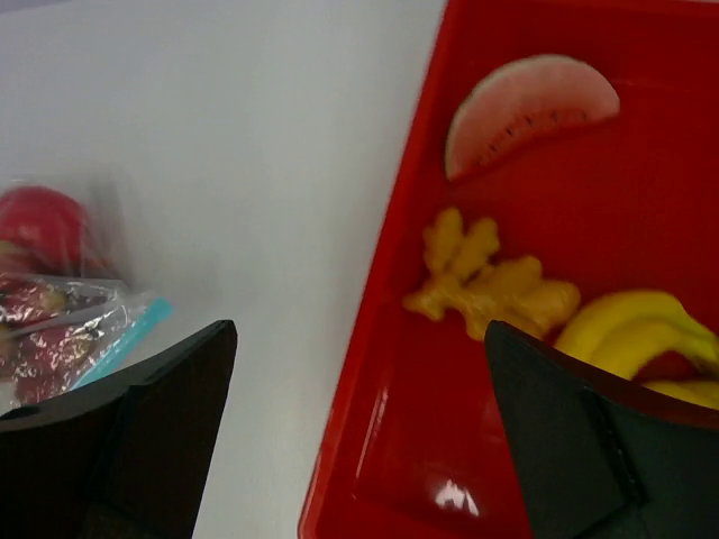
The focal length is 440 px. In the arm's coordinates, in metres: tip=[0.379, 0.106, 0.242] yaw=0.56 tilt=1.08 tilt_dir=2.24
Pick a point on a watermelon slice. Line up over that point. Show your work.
Watermelon slice: at (535, 96)
Going straight down, the gripper lands at: (417, 349)
Offset right in the picture ≈ 0.104 m
Offset up in the picture ≈ 0.198 m
Picture right, in the arm's axes = (cos(yaw), sin(yaw)) = (cos(0.56), sin(0.56)) = (0.847, 0.531)
Picture up, in the arm's axes = (-sin(yaw), cos(yaw)) = (-0.531, 0.847)
Move = offset right × picture right + offset up × picture up = 0.104 × (0.847, 0.531) + 0.198 × (-0.531, 0.847) = (-0.017, 0.223) m
Target = tip + move = (0.379, 0.106) + (-0.017, 0.223) = (0.362, 0.329) m
Distance to move = √((-0.017)² + 0.223²) = 0.224 m
Lined up before moving (within 0.02 m)? 0.224 ≥ 0.02, so no
